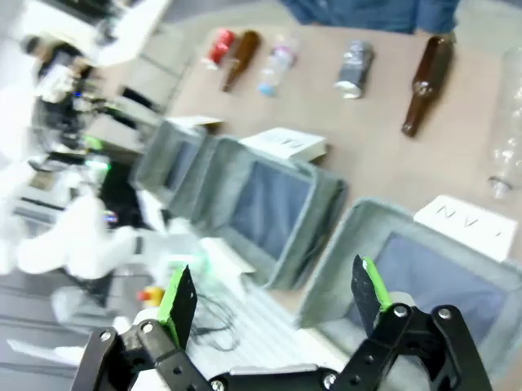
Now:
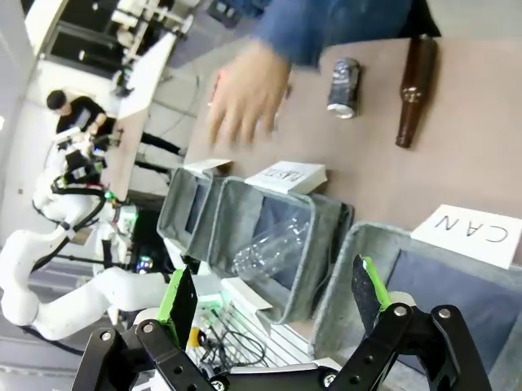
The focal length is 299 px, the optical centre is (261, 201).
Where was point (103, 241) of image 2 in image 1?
[71, 189]
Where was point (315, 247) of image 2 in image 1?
[310, 216]
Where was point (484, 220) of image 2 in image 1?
[480, 215]
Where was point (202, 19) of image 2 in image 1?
out of view
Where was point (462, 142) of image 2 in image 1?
[463, 142]
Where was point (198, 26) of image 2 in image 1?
out of view
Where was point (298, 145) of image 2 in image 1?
[297, 115]
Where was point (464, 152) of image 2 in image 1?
[464, 151]
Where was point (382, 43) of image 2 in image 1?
[400, 34]
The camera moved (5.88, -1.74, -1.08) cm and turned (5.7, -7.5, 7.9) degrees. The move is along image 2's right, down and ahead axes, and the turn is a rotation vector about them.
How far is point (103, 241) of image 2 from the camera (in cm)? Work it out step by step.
Same point in image 1: (71, 189)
Lens distortion: too large to triangulate
Depth ≈ 194.2 cm
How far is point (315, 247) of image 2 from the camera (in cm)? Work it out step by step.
Same point in image 1: (310, 216)
Lens distortion: small
Corrected for the turn = (310, 216) rotated by (-5.7, 7.5, -7.9) degrees = (356, 237)
Parallax in x = 356 − 315 = 41 px
Pixels from centre = 356 − 261 = 95 px
Depth = (focal length × move right − pixels from centre × move ahead) ÷ parallax = (299 × 5.88 − 95 × (-1.08)) ÷ 41 = (1758.12 − (-102.6)) ÷ 41 = 1860.72 ÷ 41 = 45.4 cm
